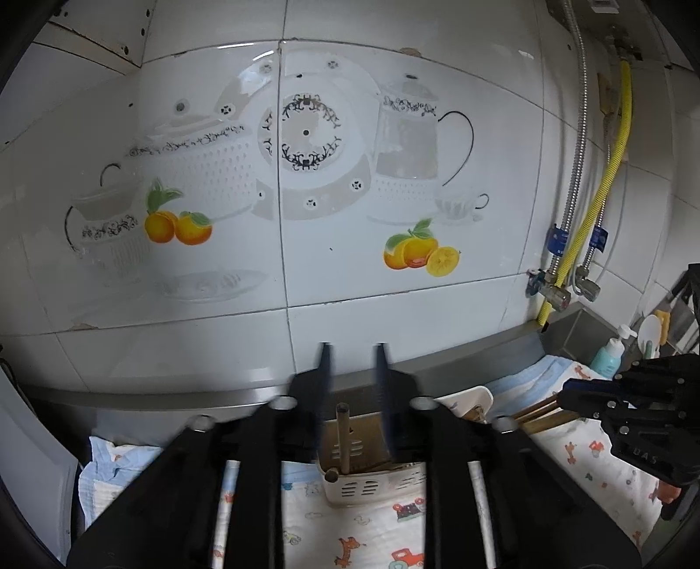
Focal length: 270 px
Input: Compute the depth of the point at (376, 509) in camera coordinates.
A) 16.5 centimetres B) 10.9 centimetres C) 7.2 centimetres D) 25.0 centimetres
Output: D
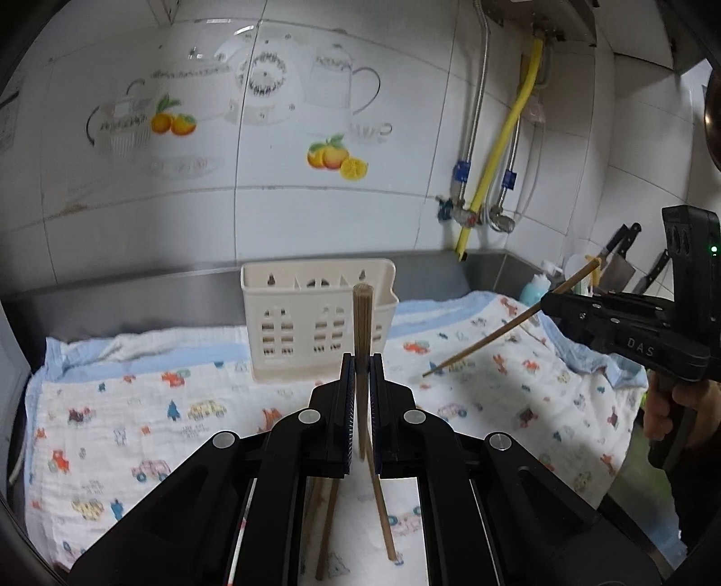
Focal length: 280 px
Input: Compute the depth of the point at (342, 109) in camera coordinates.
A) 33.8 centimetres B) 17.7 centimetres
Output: A
